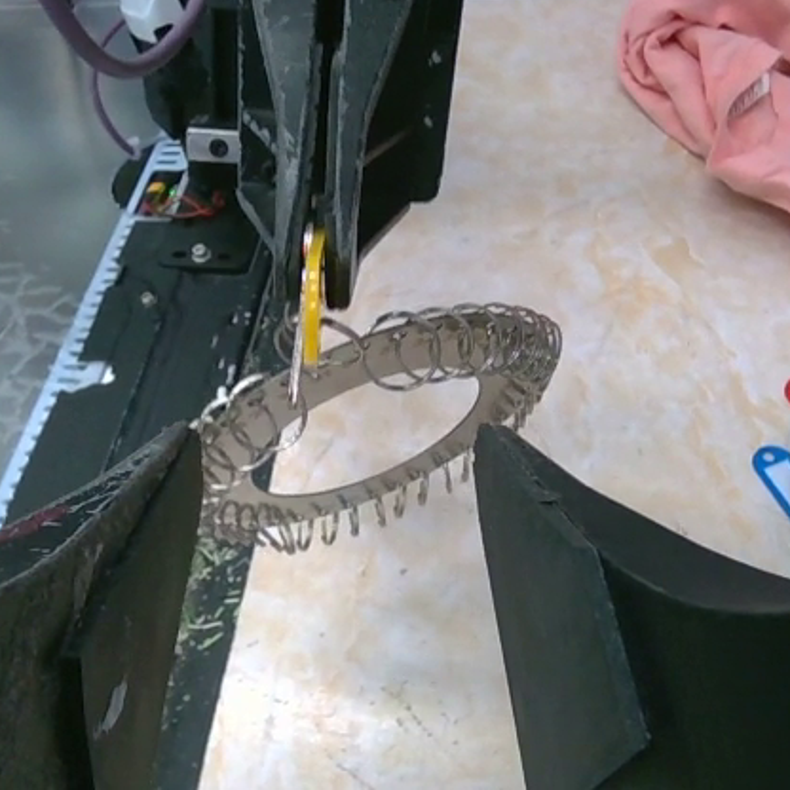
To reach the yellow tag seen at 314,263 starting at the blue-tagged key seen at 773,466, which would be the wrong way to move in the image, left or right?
right
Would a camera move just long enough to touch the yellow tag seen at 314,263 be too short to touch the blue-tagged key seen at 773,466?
yes
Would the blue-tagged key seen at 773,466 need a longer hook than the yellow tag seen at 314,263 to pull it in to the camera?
yes
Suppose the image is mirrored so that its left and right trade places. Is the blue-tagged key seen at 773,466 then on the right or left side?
left
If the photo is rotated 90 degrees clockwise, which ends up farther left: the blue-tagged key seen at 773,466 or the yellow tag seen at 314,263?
the blue-tagged key
